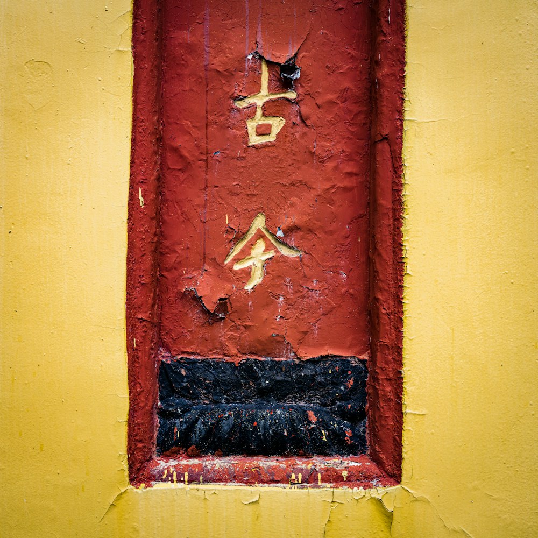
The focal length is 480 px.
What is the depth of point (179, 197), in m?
0.573
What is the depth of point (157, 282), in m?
0.573
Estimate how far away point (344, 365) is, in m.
0.562
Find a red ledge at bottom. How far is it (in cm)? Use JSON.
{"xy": [266, 471], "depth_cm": 53.5}
